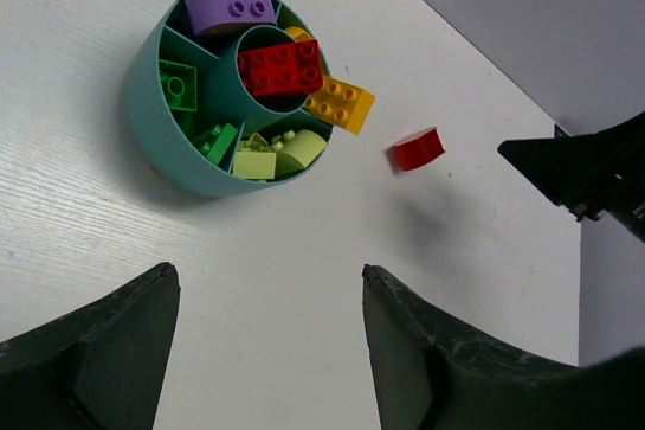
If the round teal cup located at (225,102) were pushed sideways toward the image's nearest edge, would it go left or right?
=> Left
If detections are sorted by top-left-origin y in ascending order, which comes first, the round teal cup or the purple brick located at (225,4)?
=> The purple brick
